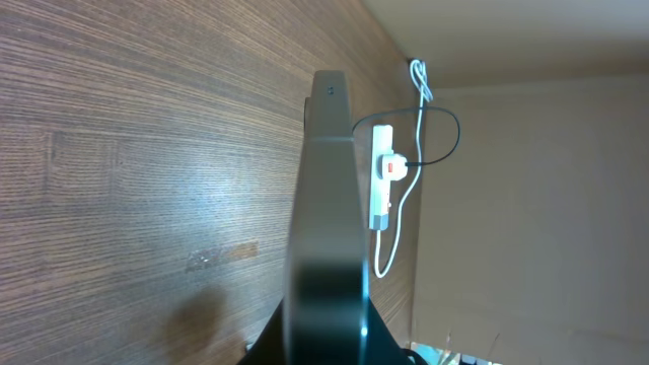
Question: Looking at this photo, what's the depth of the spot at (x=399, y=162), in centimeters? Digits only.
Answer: 60.2

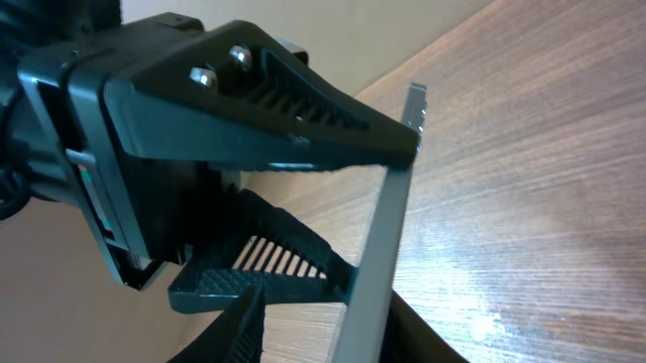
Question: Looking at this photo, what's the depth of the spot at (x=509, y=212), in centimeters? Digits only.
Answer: 25.4

